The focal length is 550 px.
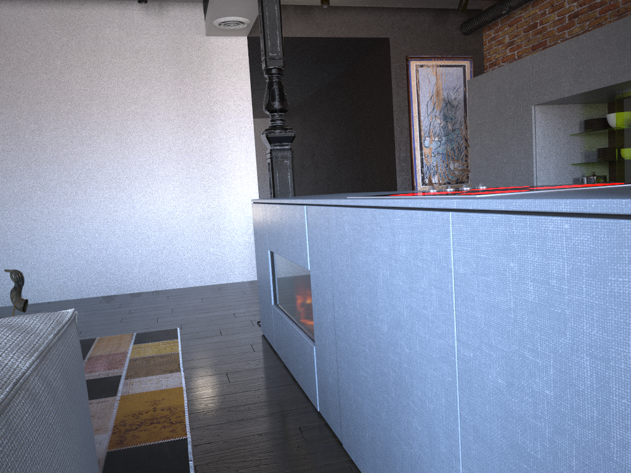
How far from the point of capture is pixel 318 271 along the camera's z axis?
195 centimetres

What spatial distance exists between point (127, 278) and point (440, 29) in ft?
13.6

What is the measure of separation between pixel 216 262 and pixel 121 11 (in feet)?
8.23

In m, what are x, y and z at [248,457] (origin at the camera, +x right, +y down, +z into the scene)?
(-0.23, 0.73, 1.83)

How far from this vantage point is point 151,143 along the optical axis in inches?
205

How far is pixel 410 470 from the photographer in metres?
1.28

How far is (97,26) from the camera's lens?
5.01 m

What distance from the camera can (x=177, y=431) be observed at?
204 centimetres

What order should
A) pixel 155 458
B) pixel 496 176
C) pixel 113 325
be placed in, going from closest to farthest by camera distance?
pixel 155 458
pixel 113 325
pixel 496 176

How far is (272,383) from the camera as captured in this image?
8.26ft

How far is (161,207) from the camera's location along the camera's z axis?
17.3 feet

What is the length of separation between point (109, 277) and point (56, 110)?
160cm

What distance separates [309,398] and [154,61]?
13.2 feet

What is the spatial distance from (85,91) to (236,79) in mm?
1405

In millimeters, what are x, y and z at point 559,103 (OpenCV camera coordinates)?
(1881, -1057, 4218)

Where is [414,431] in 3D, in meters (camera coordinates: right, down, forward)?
(0.22, 0.43, 1.24)

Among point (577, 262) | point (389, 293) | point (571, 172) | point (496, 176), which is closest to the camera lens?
point (577, 262)

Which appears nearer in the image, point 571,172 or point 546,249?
point 546,249

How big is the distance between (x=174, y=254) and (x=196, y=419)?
3349 millimetres

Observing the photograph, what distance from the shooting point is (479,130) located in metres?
5.00

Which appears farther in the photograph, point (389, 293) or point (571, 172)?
point (571, 172)

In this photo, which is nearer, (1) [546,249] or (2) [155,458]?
(1) [546,249]

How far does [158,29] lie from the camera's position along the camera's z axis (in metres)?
5.15
